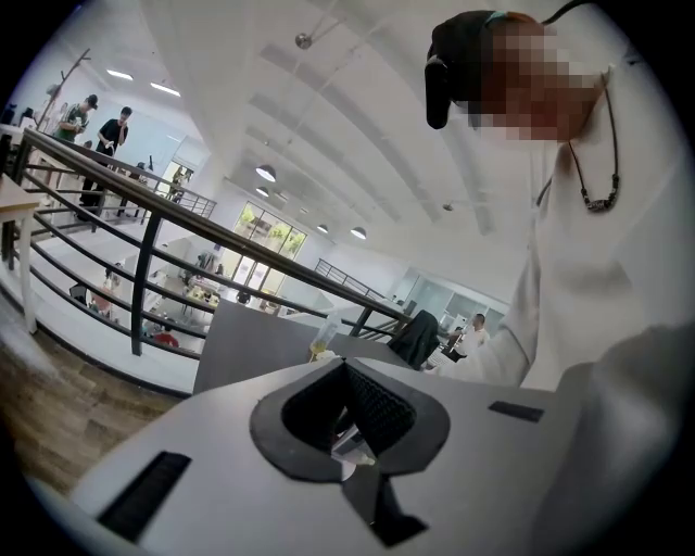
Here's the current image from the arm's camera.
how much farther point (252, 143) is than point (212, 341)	319cm.
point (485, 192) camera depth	187cm.
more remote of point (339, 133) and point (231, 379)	Point (339, 133).
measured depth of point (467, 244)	295cm.
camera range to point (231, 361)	36cm.
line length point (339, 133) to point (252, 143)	301cm.
